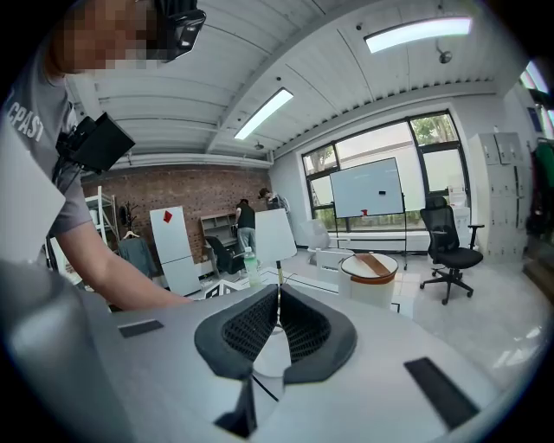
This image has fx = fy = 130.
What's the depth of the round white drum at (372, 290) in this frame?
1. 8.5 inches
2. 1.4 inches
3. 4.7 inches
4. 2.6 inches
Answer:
1.
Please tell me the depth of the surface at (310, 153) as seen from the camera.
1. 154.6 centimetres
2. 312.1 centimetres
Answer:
2.
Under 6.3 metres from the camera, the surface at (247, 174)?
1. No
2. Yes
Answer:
2.
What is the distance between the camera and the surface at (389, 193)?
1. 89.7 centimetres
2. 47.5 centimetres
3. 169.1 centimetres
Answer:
3.
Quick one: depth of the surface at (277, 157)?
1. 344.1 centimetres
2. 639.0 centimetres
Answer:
1.
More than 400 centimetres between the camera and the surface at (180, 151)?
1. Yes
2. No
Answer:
2.
